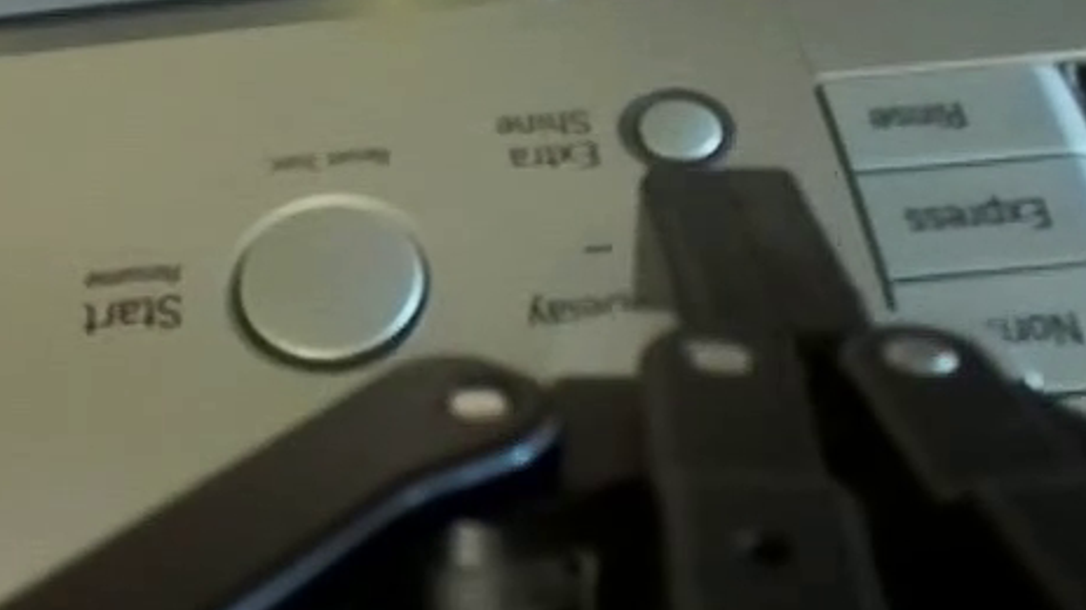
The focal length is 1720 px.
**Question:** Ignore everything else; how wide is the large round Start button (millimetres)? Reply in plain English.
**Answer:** The large round Start button: about 21 mm.

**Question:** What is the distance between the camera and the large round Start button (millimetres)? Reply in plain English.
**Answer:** Maybe 187 mm.

